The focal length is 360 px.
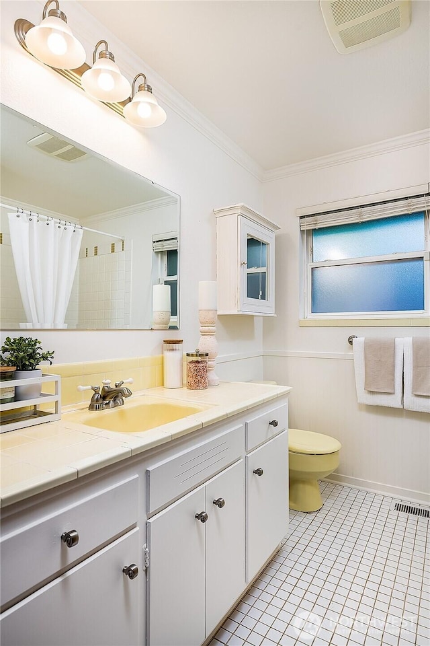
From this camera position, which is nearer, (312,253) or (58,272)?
(58,272)

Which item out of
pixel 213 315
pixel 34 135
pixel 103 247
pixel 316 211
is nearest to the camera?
pixel 34 135

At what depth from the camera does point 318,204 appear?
279 cm

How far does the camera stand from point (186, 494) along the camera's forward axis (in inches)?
44.9

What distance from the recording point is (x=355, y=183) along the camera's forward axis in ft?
8.71

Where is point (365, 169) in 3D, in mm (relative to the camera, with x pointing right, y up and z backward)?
(1085, 1099, -2617)

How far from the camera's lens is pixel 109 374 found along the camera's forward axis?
1.59 meters

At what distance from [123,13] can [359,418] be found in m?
2.66

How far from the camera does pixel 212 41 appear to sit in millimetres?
1665

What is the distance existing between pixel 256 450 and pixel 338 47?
184 cm

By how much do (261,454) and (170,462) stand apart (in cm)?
66

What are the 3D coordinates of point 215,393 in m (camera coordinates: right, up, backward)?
(0.00, -0.33, -1.73)

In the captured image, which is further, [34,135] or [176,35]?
[176,35]

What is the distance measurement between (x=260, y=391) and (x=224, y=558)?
2.28ft

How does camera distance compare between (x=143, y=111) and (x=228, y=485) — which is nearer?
(x=228, y=485)

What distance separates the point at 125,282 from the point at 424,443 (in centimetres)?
214

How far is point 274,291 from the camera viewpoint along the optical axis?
2.83 m

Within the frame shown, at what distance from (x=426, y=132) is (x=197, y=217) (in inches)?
62.9

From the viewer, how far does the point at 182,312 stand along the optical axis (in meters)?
2.09

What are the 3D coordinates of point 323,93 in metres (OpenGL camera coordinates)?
(0.60, 1.27, -2.01)

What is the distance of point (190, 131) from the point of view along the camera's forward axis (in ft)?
7.16

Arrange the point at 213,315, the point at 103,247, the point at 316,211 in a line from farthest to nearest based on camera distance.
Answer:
the point at 316,211 > the point at 213,315 > the point at 103,247

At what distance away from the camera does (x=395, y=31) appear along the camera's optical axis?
157 centimetres
